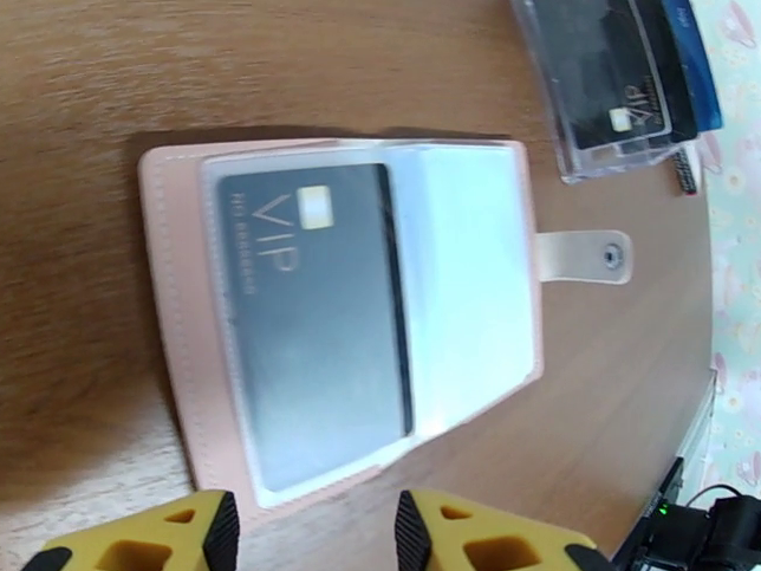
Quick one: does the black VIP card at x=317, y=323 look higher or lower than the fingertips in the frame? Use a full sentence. In the frame, the black VIP card at x=317, y=323 appears higher than the fingertips.
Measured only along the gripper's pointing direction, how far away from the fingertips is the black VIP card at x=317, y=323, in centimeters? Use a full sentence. To be level with the black VIP card at x=317, y=323, the gripper must still advance 5.1 centimeters.
